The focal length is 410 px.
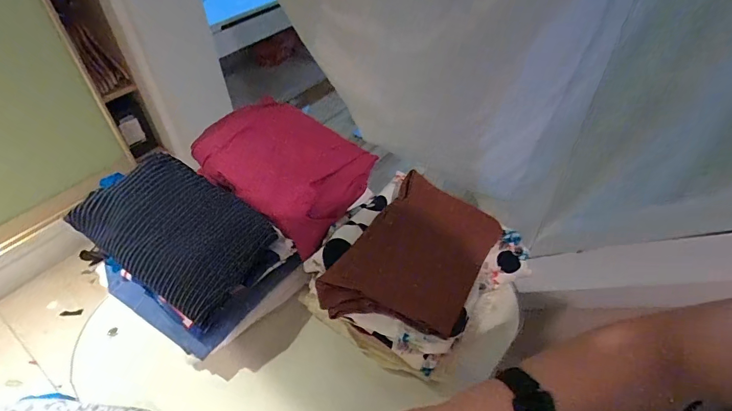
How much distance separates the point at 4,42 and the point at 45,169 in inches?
14.54

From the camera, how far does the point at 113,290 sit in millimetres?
573

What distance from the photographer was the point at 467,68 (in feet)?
2.500

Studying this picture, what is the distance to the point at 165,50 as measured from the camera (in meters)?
1.270

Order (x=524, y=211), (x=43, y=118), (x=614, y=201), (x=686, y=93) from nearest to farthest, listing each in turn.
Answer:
(x=686, y=93)
(x=614, y=201)
(x=524, y=211)
(x=43, y=118)

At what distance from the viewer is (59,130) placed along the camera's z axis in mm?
1189

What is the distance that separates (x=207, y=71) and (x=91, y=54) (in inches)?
12.72

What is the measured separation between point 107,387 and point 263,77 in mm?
1455

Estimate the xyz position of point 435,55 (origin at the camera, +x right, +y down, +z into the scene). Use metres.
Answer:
(0.126, -0.270, 0.739)

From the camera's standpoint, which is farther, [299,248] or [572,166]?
[572,166]

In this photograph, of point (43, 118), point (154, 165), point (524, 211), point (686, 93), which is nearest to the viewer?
point (154, 165)

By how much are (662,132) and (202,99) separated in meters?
1.327

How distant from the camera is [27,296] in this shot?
1255mm

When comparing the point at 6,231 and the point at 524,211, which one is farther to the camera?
the point at 6,231

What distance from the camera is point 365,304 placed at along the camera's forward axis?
51.2 cm

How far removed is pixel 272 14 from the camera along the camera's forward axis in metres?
1.365

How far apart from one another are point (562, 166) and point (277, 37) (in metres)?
1.115

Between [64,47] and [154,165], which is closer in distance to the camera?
[154,165]

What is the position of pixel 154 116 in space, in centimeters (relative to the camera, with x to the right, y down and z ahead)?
(-72.7, -30.6, 139.7)

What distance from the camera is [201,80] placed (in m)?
1.377

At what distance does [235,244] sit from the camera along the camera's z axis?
1.805ft

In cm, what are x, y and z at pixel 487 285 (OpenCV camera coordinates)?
(16.5, 10.9, 55.2)

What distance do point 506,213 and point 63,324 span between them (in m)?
1.308
